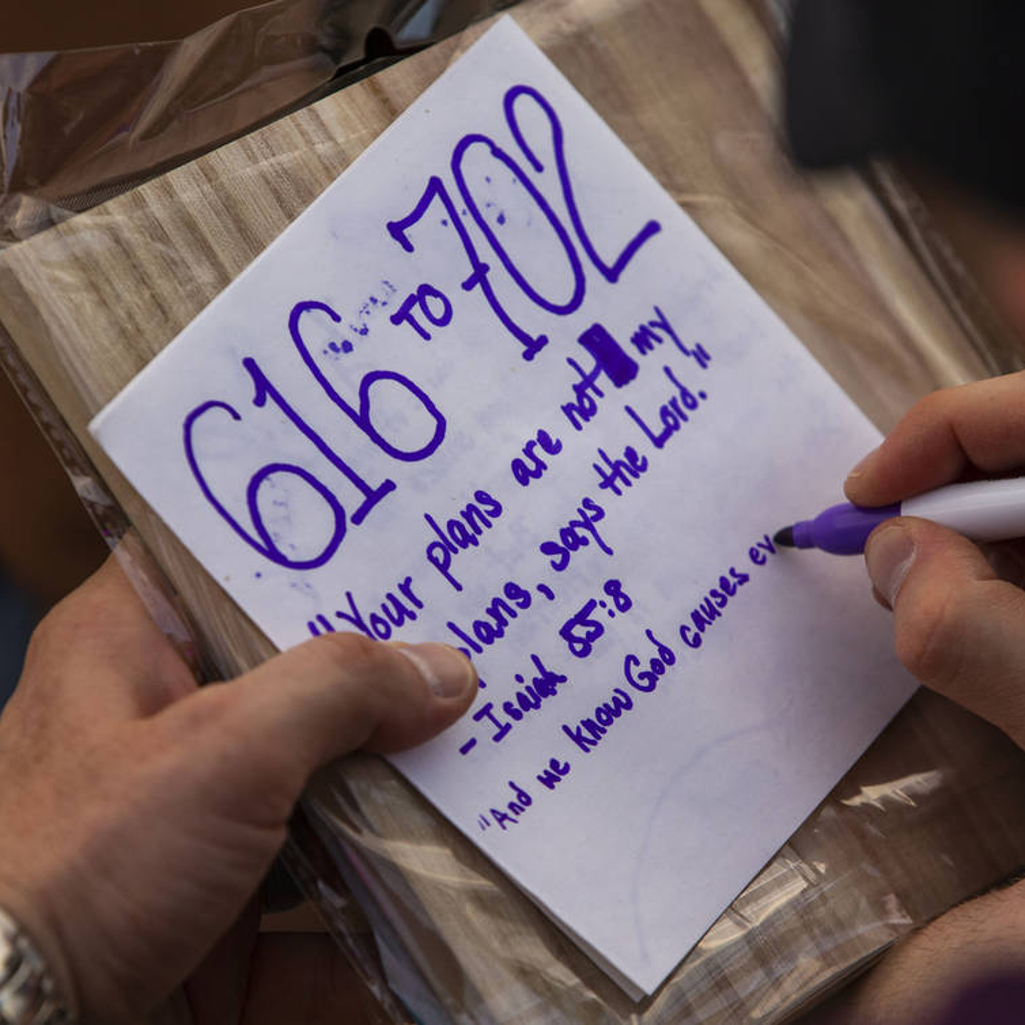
**Question:** The white paper sheet at <536, 496> — how wide is it in reality?
(1) 21 cm
(2) 14 cm
**Answer:** (2)

**Question:** Depth reading at the purple marker at <1003, 509>?
(1) 34 cm
(2) 5 cm
(3) 9 cm
(4) 18 cm
**Answer:** (1)

